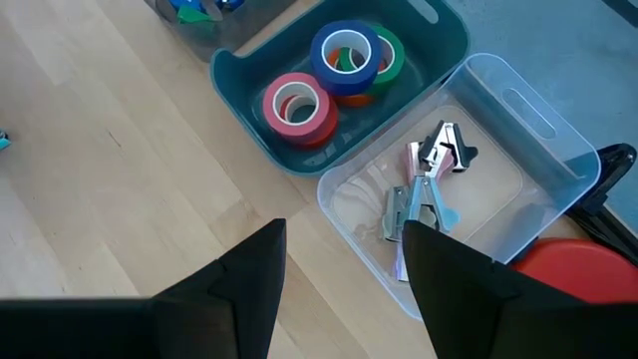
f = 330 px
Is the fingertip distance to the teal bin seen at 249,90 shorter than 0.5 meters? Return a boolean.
True
